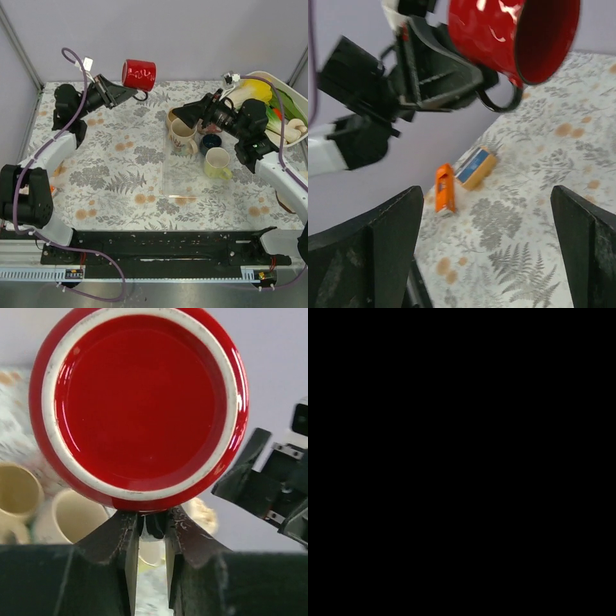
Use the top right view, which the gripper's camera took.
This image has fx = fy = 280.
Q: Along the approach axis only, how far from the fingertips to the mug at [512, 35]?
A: The forward distance from the fingertips along the approach axis to the mug at [512, 35] is 107 mm.
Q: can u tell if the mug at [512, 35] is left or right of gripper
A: To center on the mug at [512, 35], the arm must translate right.
